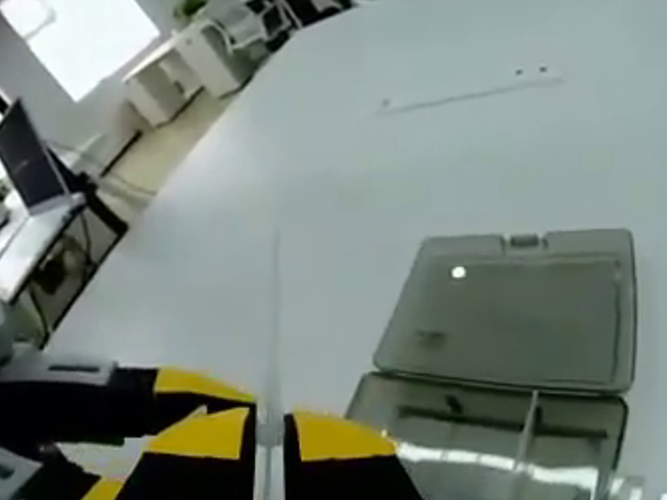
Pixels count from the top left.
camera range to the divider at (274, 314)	40 centimeters
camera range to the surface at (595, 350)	21 centimeters
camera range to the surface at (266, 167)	62 centimeters
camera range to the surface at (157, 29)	472 centimeters
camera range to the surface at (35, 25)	356 centimeters
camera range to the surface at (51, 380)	15 centimeters
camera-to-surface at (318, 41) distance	96 centimeters
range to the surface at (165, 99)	433 centimeters
